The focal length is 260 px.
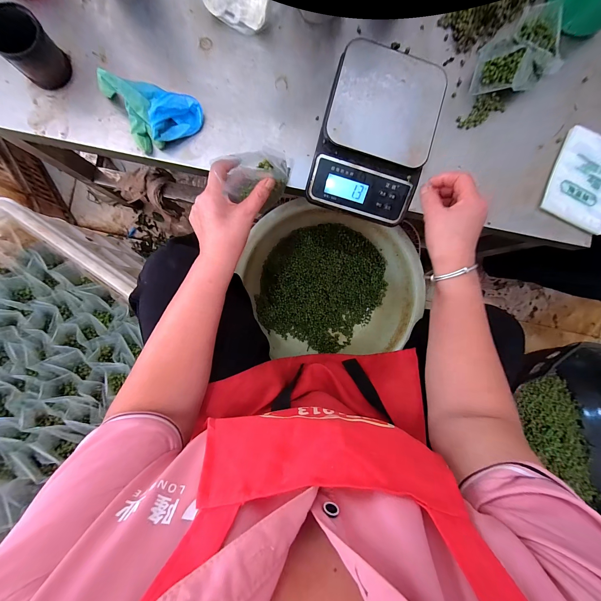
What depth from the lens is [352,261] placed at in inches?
23.33

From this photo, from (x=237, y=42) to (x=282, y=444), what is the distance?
1.778 feet

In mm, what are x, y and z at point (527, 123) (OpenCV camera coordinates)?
(371, -289, 425)

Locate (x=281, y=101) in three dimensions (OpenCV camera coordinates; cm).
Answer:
(-2.8, -29.9, 39.1)

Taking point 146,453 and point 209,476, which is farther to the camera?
point 146,453

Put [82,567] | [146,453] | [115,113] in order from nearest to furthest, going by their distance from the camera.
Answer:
[82,567], [146,453], [115,113]

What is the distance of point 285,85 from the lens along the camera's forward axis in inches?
15.42

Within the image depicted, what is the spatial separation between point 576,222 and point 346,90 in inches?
16.26

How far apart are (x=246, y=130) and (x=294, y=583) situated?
0.49 m

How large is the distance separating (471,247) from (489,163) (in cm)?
21.0

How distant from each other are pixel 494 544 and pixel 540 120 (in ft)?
1.93

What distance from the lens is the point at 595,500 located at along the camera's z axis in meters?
0.60

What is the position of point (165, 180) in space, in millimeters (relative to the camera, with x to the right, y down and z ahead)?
(-308, -273, 593)

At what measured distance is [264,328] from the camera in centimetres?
59.5

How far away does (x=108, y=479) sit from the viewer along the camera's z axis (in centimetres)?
20.4

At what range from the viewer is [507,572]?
0.487ft

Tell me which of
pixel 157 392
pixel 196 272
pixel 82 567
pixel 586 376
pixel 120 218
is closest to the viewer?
pixel 82 567

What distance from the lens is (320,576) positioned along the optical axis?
162mm

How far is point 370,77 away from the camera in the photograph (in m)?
0.35

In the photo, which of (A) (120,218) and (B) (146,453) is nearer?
(B) (146,453)

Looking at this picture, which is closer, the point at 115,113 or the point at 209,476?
the point at 209,476

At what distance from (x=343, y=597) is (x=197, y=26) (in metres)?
0.65

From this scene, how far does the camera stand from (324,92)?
392mm
